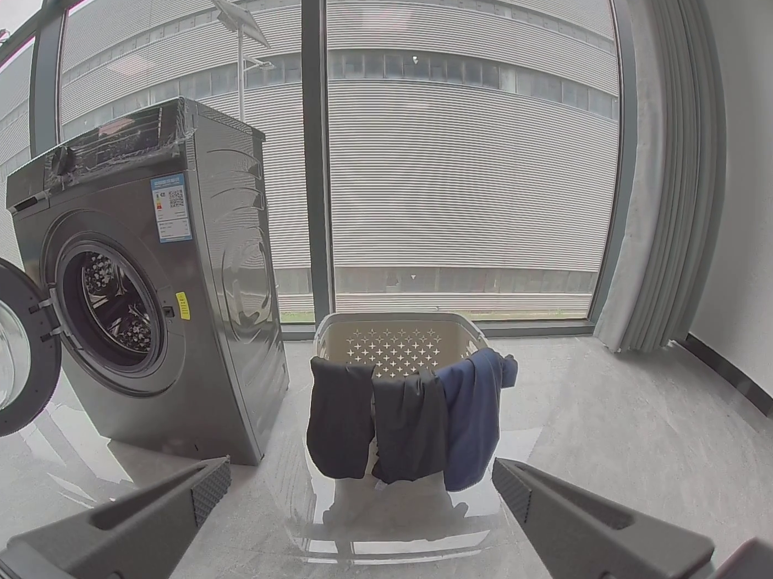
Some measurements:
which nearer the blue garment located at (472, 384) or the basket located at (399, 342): blue garment
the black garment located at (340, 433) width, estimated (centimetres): 12.3
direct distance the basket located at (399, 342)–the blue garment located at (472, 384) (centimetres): 29.7
